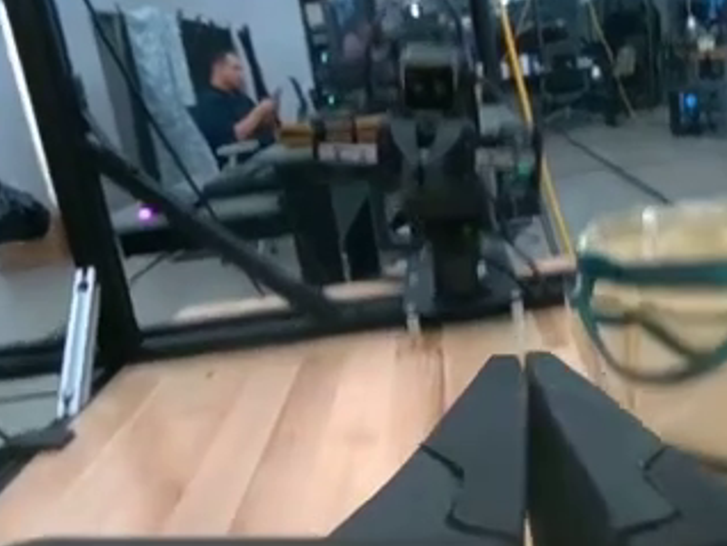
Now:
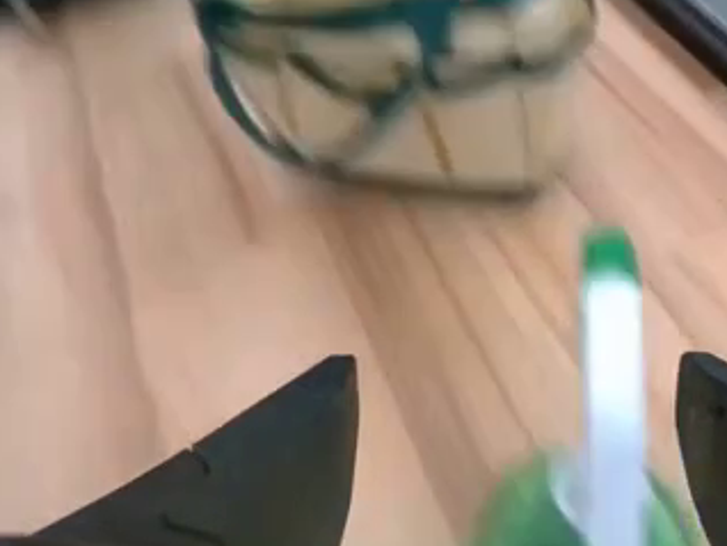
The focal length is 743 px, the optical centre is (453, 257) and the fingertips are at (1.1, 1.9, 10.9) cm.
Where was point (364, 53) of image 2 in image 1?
[709, 306]
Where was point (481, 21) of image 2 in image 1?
out of view
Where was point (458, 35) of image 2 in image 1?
out of view
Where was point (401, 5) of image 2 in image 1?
out of view
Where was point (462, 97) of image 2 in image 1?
out of view
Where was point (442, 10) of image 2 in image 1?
out of view
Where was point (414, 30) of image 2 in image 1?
out of view
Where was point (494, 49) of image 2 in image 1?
out of view
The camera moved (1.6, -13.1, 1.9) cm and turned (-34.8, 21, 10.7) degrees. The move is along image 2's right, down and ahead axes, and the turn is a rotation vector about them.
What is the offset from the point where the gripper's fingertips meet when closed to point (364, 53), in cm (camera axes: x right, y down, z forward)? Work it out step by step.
Same point in image 1: (709, 306)
Lens distortion: small
Corrected for the turn = (709, 306) rotated by (34.8, -21, -10.7) degrees = (397, -211)
Disparity in y = -211 - 53 = -264 px
Pixels from centre = -211 - 257 = -468 px
Depth = (focal length · move down - pixels from centre · move ahead) / disparity = (743 · (-13.1) - (-468) · 1.9) / (-264) = (-9733.3 - (-889.2)) / (-264) = -8844.1 / (-264) = 33.5 cm
Right of the camera = (x - centre x) · depth / focal length = (364 - 453) · 33.5 / 743 = -4.0 cm
Down from the camera = (y - centre y) · depth / focal length = (53 - 257) · 33.5 / 743 = -9.2 cm
From the fingertips = (right, down, depth) - fingertips = (-4.0, -9.2, 33.5) - (1.1, 1.9, 10.9) = (-5.1, -11.1, 22.6) cm
Would the fingertips close on that exact spot? no
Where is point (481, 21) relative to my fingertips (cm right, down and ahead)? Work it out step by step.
Same point in image 1: out of view, so can't triangulate
Estimated depth ≈ 32.8 cm
Right of the camera = (x - centre x) · depth / focal length = (481 - 453) · 32.8 / 743 = 1.2 cm
Down from the camera = (y - centre y) · depth / focal length = (21 - 257) · 32.8 / 743 = -10.4 cm
From the fingertips = (right, down, depth) - fingertips = (1.2, -10.4, 32.8) - (1.1, 1.9, 10.9) = (0.1, -12.3, 21.9) cm
Would the fingertips close on that exact spot? no
